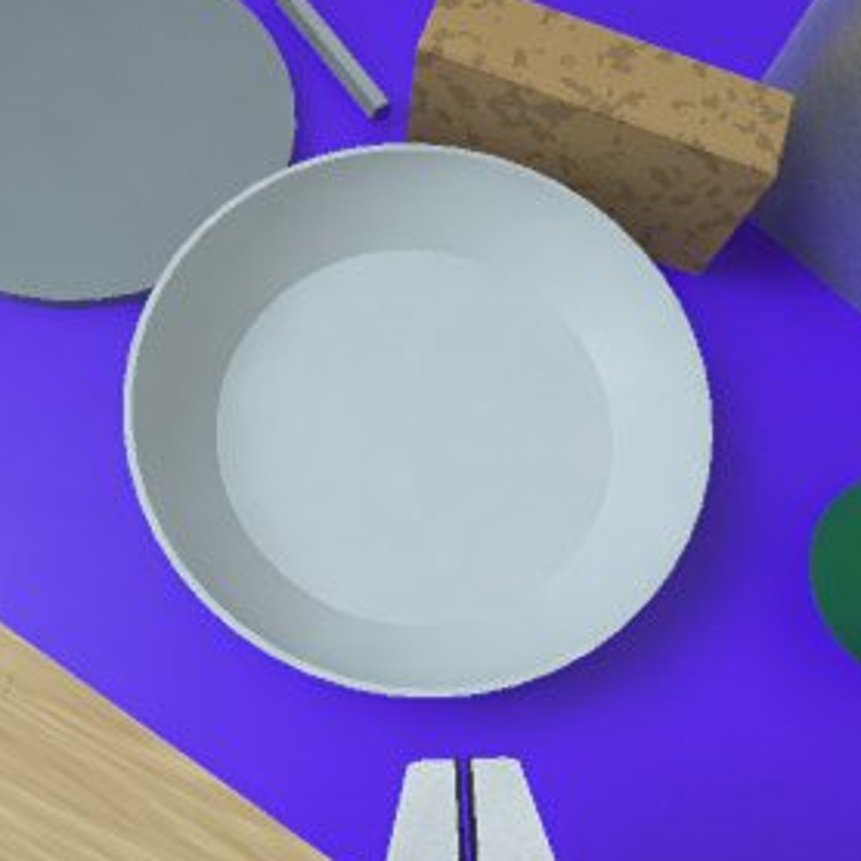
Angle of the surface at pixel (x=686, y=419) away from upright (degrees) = 30
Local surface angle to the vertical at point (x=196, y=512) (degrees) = 40
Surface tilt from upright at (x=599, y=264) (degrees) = 36
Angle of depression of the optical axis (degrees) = 69
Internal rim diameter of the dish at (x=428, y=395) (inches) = 4
